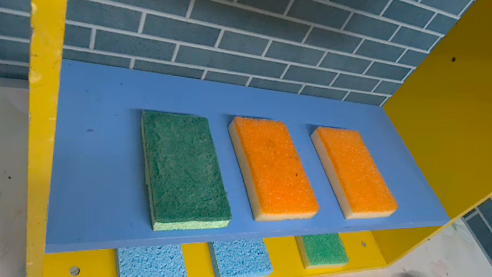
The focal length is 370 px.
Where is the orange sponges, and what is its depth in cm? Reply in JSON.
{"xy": [275, 171], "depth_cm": 39.8}
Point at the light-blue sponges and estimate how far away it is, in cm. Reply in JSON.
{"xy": [152, 268], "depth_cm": 42.6}
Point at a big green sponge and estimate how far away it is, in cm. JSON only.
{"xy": [184, 173], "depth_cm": 34.8}
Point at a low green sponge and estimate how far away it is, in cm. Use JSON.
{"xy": [323, 250], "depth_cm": 54.0}
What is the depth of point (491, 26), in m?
0.47
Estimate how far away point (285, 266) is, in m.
0.52
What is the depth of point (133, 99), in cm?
40.2
